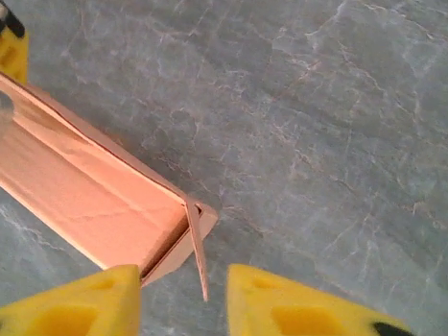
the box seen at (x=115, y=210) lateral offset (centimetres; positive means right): -2.7
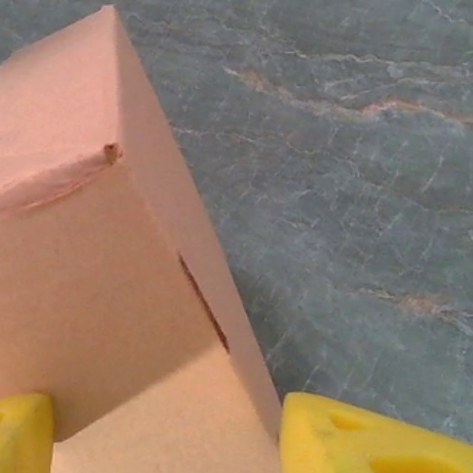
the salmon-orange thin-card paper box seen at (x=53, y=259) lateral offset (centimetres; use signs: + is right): -1.6
